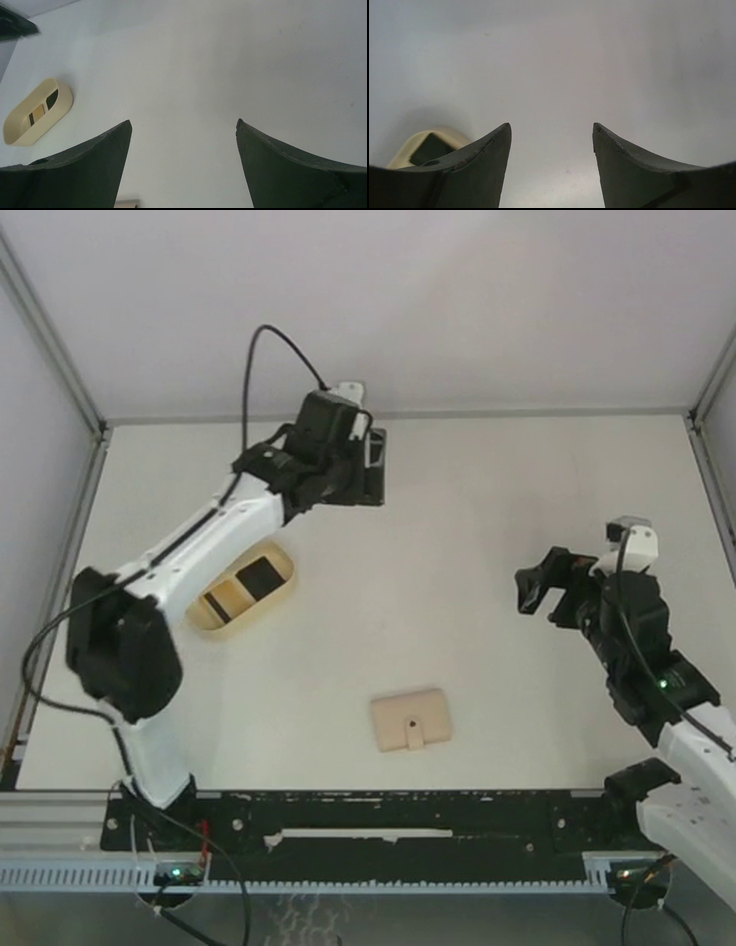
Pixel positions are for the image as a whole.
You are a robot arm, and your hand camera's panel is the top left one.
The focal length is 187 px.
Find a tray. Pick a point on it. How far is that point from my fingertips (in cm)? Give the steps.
Where the fingertips would meet: at (183, 125), depth ≈ 14.9 cm
Tray: at (67, 96), depth ≈ 44.5 cm
Forward = object depth − fingertip depth = 44.5 − 14.9 = 29.6 cm
Right of the fingertips ≈ -28.0 cm
Down from the fingertips ≈ -3.5 cm
Straight-line distance = √(forward² + right² + down²) = √(29.6² + (-28.0)² + (-3.5)²) = 40.9 cm
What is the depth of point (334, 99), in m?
0.260
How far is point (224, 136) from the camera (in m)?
0.300
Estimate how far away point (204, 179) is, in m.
0.290
